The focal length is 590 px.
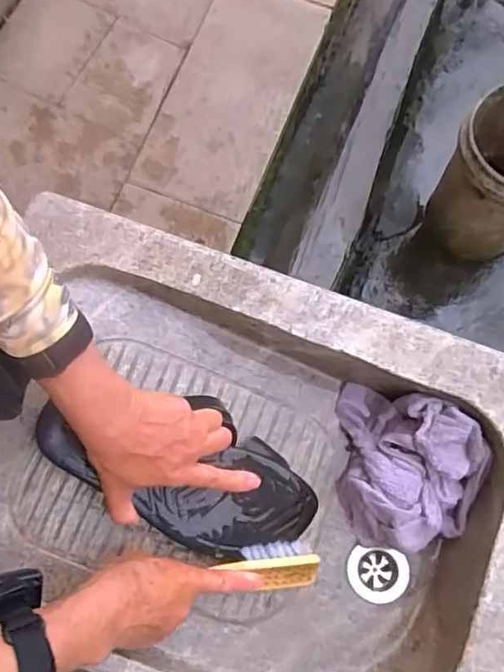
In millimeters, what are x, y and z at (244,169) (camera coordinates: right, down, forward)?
(-27, -399, 1501)

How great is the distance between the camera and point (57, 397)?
16.60 inches

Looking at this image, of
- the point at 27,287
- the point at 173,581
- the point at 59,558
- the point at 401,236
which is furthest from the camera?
the point at 401,236

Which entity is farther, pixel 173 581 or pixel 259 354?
pixel 259 354

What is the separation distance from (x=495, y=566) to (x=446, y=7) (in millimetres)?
2197

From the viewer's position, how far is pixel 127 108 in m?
1.50

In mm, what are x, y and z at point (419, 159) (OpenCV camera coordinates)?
(501, -526, 1925)

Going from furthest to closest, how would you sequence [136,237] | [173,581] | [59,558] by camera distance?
[136,237] > [59,558] > [173,581]

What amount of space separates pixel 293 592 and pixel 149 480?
0.20m

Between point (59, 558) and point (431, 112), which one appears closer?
point (59, 558)

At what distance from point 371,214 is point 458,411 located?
57.23 inches

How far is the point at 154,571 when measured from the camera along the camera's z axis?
0.46 m

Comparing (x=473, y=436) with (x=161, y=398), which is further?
(x=473, y=436)

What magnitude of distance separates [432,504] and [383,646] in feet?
0.48

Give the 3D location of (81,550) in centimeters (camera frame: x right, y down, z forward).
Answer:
(-16.0, 20.1, 52.0)

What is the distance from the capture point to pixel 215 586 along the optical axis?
49.3 centimetres

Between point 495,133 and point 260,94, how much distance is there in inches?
28.34

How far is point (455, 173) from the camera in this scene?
1.64 meters

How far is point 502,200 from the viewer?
151.1 cm

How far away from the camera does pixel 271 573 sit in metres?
0.53

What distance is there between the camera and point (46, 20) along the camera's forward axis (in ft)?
5.07

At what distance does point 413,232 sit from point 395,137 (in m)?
0.36

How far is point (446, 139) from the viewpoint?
77.69 inches
